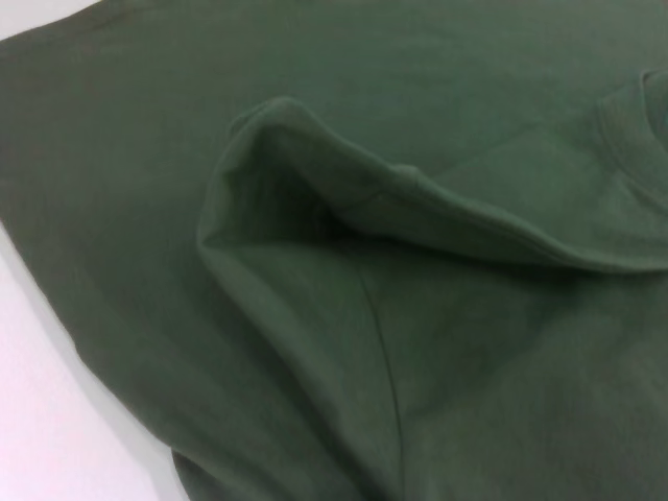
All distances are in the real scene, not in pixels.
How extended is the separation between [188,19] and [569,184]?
0.806 ft

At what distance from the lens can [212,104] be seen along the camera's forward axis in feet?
1.117

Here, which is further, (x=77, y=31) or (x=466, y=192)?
(x=77, y=31)

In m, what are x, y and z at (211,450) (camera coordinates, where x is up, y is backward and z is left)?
(-0.066, -0.216, 0.039)

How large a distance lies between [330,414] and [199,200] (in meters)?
0.123

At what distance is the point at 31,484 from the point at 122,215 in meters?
0.120

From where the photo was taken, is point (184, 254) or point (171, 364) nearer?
point (171, 364)

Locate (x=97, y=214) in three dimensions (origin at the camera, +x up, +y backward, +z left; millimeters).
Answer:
(18, -286, 102)

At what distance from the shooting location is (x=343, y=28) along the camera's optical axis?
0.391 metres

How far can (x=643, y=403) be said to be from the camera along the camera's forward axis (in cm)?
23.3

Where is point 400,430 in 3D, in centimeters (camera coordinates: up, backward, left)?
(-6.1, -22.1, -2.5)

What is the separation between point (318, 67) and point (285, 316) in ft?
0.612

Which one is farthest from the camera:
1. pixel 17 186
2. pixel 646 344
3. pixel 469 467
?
pixel 17 186

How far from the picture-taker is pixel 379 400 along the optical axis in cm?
22.7

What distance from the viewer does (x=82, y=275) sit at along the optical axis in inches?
10.36

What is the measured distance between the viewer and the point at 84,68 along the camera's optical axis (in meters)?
0.358

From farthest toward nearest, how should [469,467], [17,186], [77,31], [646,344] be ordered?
[77,31] → [17,186] → [646,344] → [469,467]

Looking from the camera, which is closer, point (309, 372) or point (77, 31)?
point (309, 372)

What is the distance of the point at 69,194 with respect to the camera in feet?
0.962

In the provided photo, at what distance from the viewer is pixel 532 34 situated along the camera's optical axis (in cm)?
39.2

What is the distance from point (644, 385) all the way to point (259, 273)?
0.487 feet

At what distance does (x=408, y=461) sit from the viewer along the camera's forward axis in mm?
214

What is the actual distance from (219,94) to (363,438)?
8.28 inches
